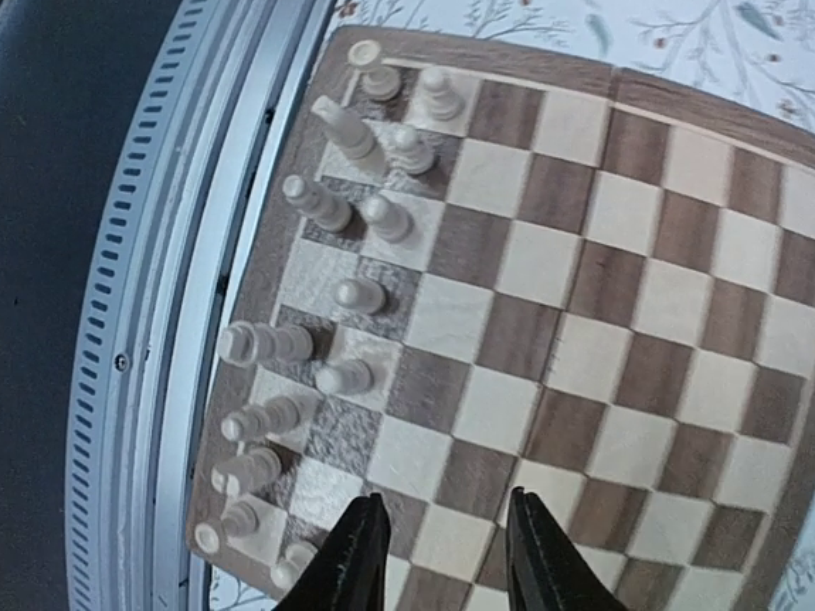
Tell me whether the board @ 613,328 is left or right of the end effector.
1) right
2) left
1
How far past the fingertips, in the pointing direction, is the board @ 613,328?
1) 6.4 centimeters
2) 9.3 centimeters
2
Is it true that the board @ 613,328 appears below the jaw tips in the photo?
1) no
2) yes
1
